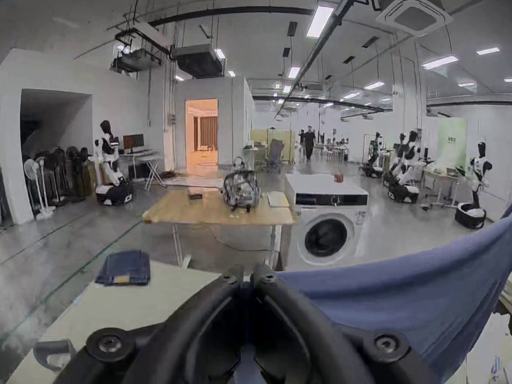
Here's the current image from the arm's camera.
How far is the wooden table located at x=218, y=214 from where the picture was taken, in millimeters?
about 1211 mm
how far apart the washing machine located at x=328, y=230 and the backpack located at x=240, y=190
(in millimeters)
about 755 mm
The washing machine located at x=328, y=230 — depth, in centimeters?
about 137.1 cm
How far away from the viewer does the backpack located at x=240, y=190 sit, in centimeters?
about 128.1 cm
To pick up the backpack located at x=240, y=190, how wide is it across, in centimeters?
about 29.7 cm
